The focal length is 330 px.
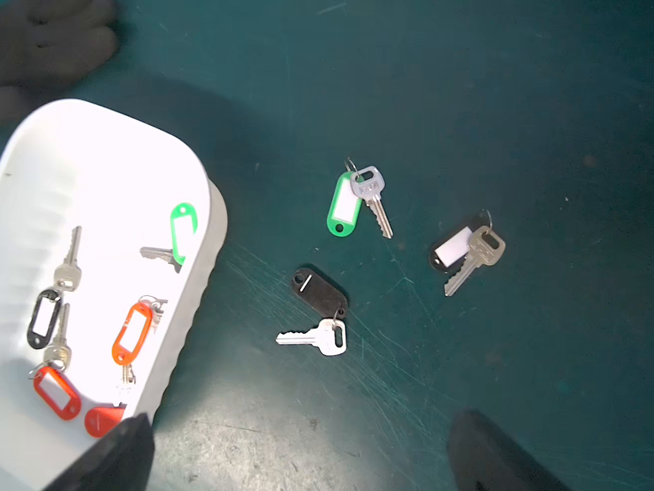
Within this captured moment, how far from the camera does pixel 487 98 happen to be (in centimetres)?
26.8

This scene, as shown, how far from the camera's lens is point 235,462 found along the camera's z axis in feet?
0.809

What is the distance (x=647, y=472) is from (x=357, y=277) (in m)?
0.215

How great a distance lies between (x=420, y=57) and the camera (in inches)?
10.85

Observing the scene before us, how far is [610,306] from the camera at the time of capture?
0.805ft

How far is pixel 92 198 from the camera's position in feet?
0.896

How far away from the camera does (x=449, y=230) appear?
25.8cm

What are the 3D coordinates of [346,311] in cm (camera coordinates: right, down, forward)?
(1.3, 4.6, 25.2)

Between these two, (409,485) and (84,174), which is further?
(84,174)

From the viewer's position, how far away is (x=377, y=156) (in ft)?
0.879

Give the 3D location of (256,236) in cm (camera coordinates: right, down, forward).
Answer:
(-5.8, -0.7, 26.6)

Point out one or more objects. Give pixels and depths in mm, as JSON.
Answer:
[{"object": "green tag", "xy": [183, 231], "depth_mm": 264}, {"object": "green-tagged key", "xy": [344, 206], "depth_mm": 262}, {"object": "black tag", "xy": [44, 320], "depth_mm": 259}, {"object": "orange tag", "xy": [132, 332], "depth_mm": 258}]

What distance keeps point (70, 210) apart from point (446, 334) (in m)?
0.317

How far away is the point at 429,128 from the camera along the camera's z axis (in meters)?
0.268

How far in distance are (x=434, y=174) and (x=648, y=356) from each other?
6.98 inches

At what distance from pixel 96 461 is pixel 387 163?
0.244 meters
